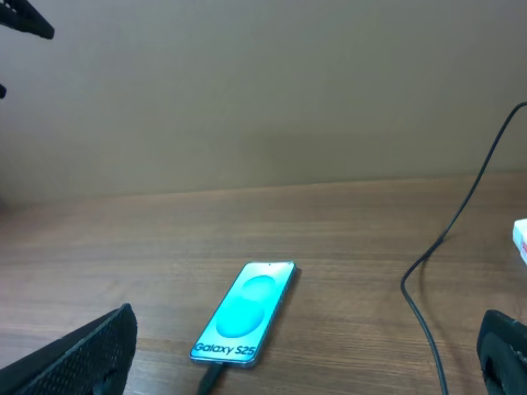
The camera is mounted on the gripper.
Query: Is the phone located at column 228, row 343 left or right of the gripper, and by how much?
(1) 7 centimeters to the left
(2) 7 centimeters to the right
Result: (1)
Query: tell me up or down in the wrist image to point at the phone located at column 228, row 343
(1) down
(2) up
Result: (1)
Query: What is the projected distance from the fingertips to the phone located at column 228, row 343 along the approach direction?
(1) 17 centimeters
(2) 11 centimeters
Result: (1)
